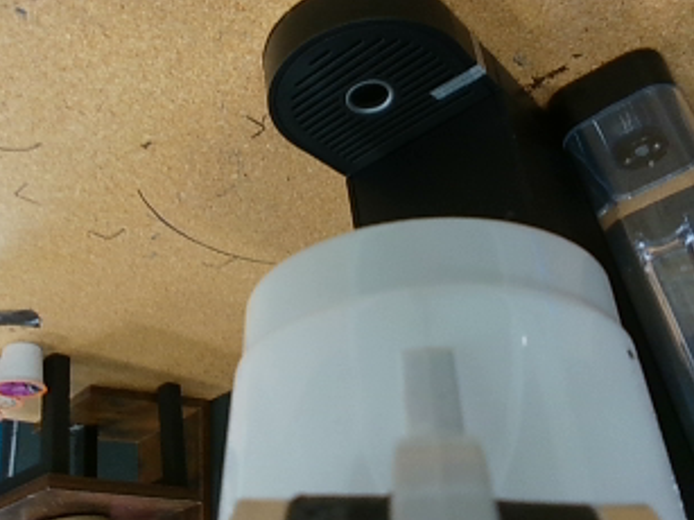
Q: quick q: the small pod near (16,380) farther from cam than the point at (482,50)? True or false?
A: true
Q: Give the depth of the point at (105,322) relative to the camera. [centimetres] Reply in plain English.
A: The point at (105,322) sits about 68.5cm away.
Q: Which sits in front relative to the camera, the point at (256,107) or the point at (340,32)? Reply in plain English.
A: The closer one is the point at (340,32).
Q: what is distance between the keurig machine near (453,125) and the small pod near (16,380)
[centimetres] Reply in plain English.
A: Roughly 50.1cm.
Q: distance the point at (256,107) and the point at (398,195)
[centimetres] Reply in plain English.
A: That's roughly 10.6cm.
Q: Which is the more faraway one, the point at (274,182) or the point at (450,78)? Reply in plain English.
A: The point at (274,182) is the more distant one.
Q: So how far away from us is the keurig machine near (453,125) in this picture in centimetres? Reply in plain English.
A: Approximately 42.0cm.
